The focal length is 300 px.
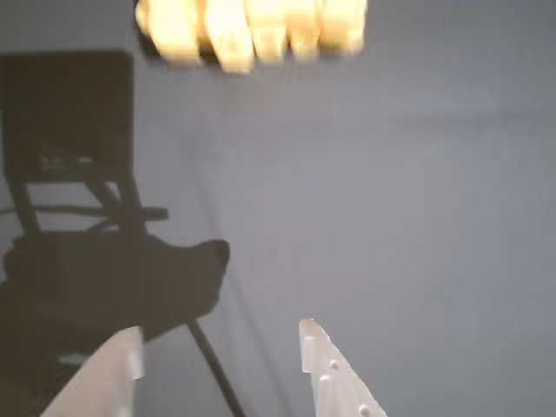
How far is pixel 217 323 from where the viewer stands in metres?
0.163

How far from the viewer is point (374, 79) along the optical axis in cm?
14.5

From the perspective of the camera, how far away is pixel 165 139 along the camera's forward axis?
14.5 centimetres

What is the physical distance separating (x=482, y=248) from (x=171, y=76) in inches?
7.10

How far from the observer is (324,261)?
160 millimetres

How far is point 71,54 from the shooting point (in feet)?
0.449

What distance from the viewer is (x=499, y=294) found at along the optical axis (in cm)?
16.6

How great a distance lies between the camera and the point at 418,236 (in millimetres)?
159

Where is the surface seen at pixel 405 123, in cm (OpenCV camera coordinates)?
(7.5, -5.1, 14.9)

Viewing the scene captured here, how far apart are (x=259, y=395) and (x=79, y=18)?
0.210 m

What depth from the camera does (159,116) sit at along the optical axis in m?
0.143

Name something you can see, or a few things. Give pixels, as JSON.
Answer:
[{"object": "fry tops", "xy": [252, 30]}]

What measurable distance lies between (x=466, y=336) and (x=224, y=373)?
137 mm

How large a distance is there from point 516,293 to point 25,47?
27.8 centimetres

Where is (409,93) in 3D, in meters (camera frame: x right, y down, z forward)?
(0.075, -0.065, 0.146)
